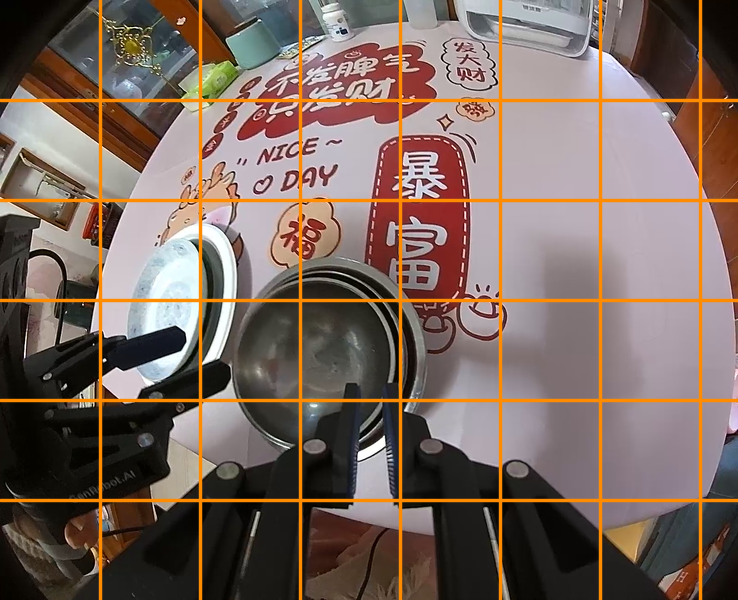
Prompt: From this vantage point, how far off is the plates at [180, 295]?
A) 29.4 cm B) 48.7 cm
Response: A

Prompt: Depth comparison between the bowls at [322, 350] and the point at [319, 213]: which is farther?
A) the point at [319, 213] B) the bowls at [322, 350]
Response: A

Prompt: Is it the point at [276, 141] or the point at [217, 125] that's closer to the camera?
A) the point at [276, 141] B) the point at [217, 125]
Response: A

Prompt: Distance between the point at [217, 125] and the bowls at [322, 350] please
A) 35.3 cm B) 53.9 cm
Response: B

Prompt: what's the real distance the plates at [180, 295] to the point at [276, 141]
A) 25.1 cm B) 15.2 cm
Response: A

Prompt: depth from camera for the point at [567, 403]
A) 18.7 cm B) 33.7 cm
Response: A

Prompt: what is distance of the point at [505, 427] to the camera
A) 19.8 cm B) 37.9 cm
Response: A

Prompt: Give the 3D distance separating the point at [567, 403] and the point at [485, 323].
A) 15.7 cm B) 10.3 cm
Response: B

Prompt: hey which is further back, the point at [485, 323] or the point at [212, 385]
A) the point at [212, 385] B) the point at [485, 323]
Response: B

